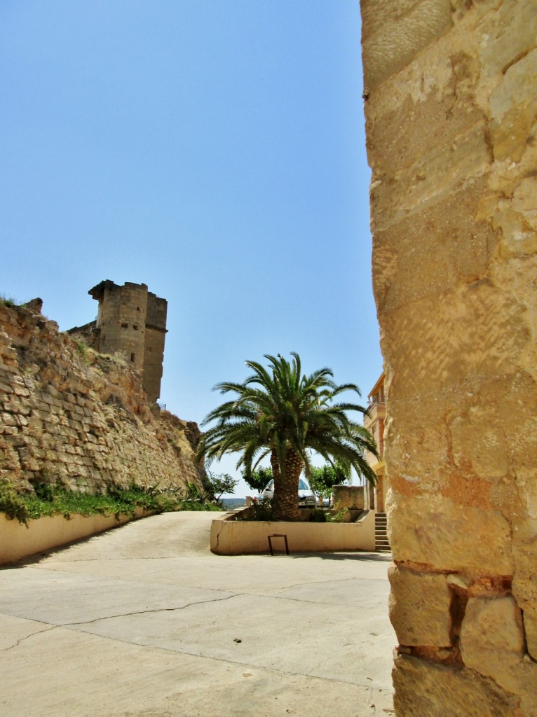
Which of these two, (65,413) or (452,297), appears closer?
(452,297)

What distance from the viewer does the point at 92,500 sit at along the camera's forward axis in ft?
41.9

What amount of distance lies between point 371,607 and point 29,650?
3.00 metres

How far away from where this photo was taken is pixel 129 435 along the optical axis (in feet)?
62.2

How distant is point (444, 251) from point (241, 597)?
4.55m

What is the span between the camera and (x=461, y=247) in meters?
1.89

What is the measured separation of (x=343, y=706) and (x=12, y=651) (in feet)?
7.08

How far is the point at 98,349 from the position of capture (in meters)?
29.8

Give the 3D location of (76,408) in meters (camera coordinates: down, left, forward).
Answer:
(1.42, 5.43, 15.24)

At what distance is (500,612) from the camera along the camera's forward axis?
5.18 feet

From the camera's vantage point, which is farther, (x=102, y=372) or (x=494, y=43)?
(x=102, y=372)

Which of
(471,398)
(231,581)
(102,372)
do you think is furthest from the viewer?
(102,372)

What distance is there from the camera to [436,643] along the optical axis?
67.3 inches

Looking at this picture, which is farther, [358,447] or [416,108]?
[358,447]

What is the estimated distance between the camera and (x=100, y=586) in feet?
20.3

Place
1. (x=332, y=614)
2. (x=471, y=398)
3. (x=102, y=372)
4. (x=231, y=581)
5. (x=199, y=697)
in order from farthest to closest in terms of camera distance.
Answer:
(x=102, y=372) > (x=231, y=581) > (x=332, y=614) > (x=199, y=697) > (x=471, y=398)

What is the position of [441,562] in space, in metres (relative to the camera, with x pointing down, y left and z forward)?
(0.66, -0.56, 1.75)

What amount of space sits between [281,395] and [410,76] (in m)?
12.2

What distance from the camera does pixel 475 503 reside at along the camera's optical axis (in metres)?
1.69

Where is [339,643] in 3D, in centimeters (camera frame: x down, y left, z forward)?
(190, -47, 359)

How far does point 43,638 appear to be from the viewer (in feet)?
12.1

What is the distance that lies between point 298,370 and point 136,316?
17.3 metres

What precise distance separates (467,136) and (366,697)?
8.27ft
